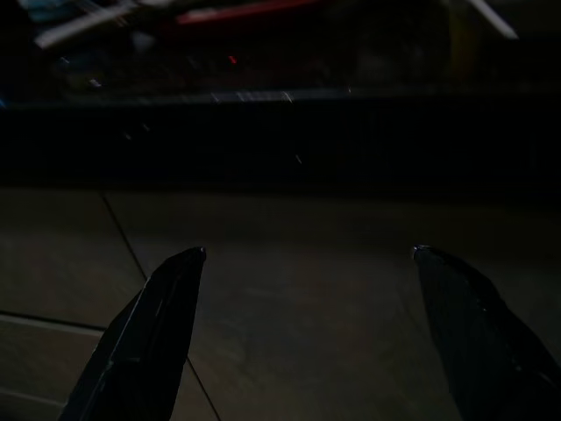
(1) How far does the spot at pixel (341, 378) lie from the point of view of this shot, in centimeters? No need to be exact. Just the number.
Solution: 31
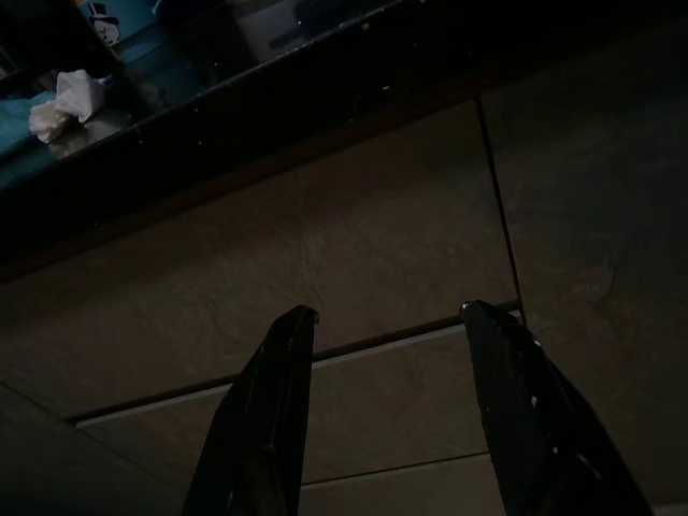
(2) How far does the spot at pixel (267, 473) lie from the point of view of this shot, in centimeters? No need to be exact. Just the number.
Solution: 6
